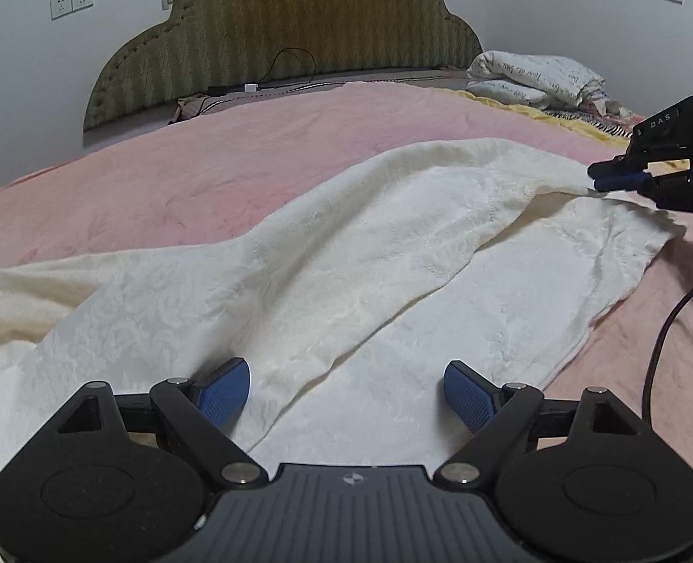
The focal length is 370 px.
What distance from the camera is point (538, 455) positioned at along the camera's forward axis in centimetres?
6.3

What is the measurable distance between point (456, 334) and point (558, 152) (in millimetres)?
400

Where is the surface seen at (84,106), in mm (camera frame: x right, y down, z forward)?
(-996, -661, 1053)

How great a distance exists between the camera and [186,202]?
324 mm

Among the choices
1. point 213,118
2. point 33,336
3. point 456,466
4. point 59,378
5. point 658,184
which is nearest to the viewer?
point 456,466

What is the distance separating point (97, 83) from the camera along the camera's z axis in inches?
39.96

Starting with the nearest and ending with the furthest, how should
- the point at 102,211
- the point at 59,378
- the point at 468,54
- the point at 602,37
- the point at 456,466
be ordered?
the point at 456,466 < the point at 59,378 < the point at 102,211 < the point at 602,37 < the point at 468,54

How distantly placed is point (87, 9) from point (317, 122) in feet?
4.12

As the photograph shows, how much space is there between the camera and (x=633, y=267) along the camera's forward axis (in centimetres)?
20.5

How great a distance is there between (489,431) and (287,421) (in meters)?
0.09

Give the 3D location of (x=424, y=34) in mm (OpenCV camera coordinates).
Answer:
(417, -1327, 1677)

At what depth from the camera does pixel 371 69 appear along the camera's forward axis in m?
1.62

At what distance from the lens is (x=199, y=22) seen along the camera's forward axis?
3.632 ft

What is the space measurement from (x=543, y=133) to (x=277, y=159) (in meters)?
0.41

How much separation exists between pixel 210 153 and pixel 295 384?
39.0 centimetres

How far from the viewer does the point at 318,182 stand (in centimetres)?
34.2

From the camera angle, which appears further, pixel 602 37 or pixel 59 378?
pixel 602 37

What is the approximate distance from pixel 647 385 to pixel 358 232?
184 millimetres

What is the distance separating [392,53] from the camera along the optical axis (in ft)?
5.38

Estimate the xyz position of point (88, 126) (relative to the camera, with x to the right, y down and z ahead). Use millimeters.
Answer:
(-962, -573, 1068)

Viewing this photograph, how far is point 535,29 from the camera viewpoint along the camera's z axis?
160.3 centimetres

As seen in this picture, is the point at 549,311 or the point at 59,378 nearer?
the point at 59,378

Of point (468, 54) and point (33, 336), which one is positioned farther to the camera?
point (468, 54)
